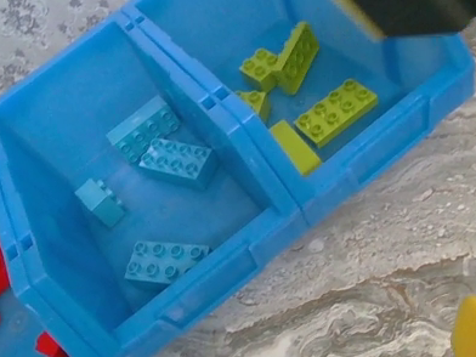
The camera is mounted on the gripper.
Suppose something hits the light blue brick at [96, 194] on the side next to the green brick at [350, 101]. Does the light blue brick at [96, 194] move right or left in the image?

left

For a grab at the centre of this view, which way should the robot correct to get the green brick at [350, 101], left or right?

right

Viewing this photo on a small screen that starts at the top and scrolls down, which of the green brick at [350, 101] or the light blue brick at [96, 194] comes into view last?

the light blue brick

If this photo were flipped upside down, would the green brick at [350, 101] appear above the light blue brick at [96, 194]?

no

